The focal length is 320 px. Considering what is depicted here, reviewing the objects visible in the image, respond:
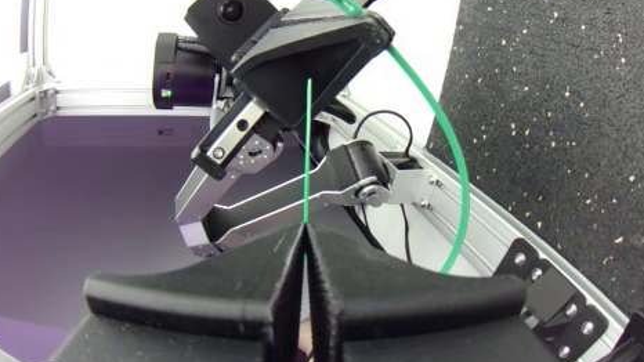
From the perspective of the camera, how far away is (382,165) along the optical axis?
0.431m

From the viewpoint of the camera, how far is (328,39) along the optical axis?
106 mm

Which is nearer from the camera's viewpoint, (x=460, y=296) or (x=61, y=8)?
(x=460, y=296)

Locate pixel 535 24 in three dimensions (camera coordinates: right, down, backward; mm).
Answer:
(253, -173, -269)

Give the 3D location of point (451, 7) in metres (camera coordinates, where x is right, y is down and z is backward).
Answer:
(0.205, -0.262, -0.403)

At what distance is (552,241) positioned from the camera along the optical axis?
0.918 feet

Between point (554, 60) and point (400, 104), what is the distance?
320 mm

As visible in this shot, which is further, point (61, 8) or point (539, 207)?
point (61, 8)

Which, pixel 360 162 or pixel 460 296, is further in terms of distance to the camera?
pixel 360 162

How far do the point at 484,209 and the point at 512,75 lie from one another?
0.168 meters

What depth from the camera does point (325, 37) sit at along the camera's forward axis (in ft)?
0.348

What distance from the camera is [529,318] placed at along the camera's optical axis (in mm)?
224

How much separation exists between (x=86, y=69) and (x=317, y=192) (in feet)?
2.012

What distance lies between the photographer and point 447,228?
415 mm

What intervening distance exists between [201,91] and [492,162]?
1.139 ft

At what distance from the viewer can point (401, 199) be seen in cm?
45.5

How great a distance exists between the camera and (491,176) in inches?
14.42

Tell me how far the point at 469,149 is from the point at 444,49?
0.166 meters

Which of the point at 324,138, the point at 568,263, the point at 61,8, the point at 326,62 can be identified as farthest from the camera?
the point at 324,138

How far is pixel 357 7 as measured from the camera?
0.303 feet

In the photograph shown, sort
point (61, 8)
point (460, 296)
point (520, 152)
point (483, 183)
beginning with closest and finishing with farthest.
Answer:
point (460, 296) < point (520, 152) < point (483, 183) < point (61, 8)

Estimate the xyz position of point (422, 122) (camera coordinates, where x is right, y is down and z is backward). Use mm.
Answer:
(168, -95, -501)

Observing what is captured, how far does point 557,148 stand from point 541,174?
0.037 meters
